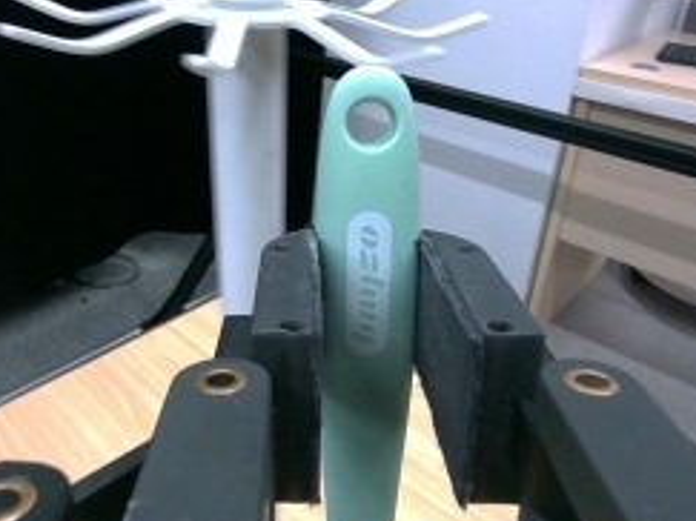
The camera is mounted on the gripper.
(1) Find the distance between the point at (680, 101) and the camera. [mm]
Solution: 1222 mm
(2) what is distance of the point at (382, 344) to the camera
[mm]
Solution: 112 mm
(3) Estimate how far from the lens the hooks at pixel (239, 18) is. [mm]
Solution: 130 mm
